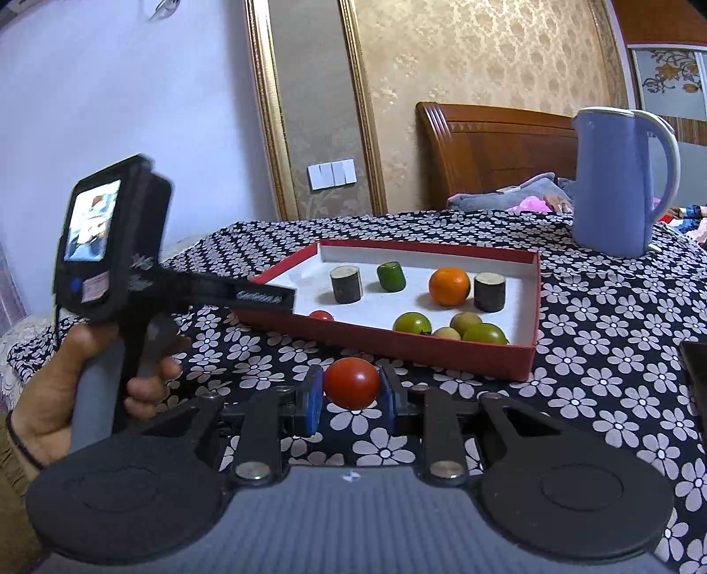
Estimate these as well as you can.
1. Measure the surface at [375, 46] to the surface at [631, 321], straight line. [cm]
132.0 centimeters.
2. Measure the surface at [441, 341] to the surface at [445, 26], straight line. [cm]
158.3 centimeters.
3. Measure the surface at [499, 349] to the surface at [399, 459], straight line. [cm]
10.3 centimeters.
4. Looking at this photo, what's the depth of the surface at [212, 198], in cm?
108.1 centimeters.
5. Tell me the distance from the camera to the surface at [499, 349]. [cm]
21.4 centimeters.
